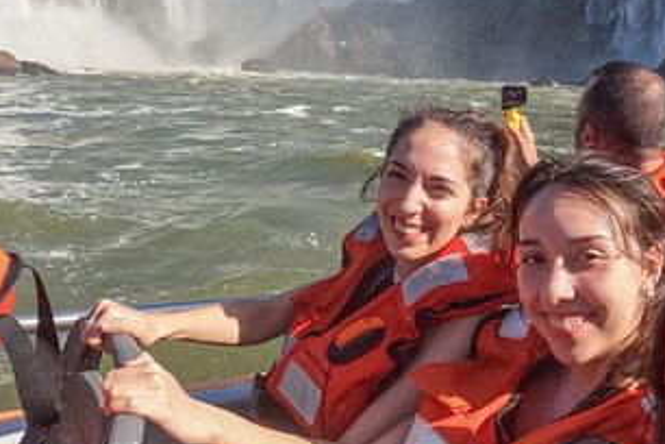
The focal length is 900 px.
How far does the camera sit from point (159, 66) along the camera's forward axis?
43.2 meters

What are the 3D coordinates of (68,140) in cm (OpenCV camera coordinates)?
(-399, -127, 1411)

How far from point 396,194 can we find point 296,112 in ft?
59.2

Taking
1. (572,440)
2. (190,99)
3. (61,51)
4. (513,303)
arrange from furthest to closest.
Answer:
(61,51), (190,99), (513,303), (572,440)

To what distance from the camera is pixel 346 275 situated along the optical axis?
257cm

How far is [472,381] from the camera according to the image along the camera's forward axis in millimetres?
1829

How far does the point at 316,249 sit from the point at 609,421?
614 centimetres

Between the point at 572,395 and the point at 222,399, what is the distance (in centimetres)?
149

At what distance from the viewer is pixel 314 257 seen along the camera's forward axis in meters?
7.37

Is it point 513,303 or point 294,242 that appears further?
point 294,242

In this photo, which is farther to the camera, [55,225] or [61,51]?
[61,51]

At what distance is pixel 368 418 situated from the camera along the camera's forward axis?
6.74 feet

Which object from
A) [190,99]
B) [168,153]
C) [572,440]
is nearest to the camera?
[572,440]

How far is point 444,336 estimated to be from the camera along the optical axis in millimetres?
2041

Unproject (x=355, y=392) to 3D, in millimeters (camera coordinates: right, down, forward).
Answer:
(59, 401, 2164)

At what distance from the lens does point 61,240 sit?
7.87m

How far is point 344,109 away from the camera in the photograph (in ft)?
69.4

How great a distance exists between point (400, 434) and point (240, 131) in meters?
14.0

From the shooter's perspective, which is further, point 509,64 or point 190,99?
point 509,64

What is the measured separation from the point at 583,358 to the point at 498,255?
0.50m

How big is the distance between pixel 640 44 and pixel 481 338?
37050 mm

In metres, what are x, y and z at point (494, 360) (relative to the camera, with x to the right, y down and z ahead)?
(0.34, 0.29, 1.88)

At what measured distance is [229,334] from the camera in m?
2.76
